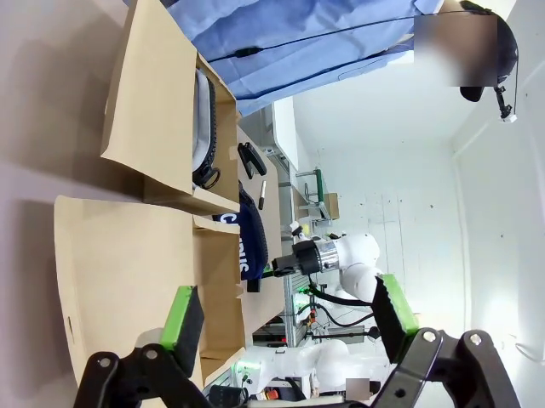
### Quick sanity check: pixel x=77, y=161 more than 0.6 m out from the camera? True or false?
false

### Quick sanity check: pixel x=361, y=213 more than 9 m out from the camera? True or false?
false

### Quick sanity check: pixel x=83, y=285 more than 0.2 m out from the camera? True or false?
true

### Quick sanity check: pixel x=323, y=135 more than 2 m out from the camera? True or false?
true

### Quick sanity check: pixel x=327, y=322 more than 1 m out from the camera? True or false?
true

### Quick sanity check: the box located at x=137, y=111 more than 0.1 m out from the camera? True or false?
true

